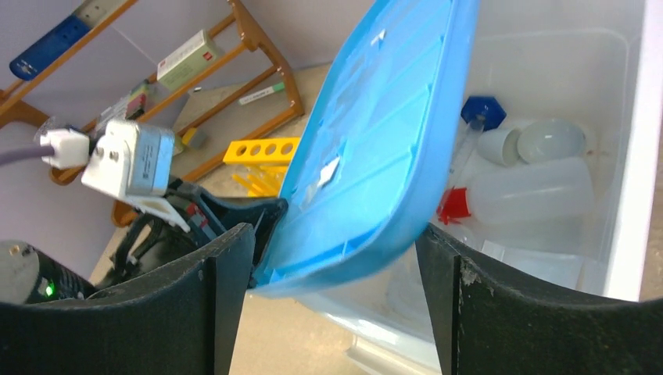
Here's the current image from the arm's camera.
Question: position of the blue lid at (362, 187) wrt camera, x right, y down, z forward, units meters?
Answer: [0.014, -0.002, 0.192]

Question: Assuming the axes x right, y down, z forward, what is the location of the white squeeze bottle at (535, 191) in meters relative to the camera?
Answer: [0.200, 0.000, 0.339]

